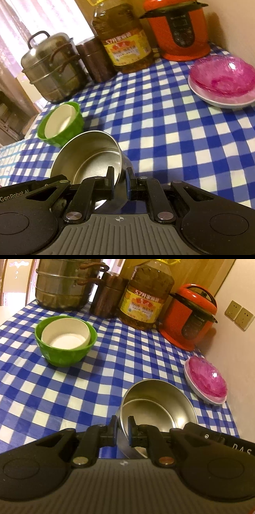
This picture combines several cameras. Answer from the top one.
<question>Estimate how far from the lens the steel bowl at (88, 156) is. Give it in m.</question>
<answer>Maybe 0.211 m.</answer>
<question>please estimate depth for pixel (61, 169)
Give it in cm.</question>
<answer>About 18.9 cm.</answer>
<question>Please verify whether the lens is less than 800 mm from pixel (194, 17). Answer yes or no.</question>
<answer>yes</answer>
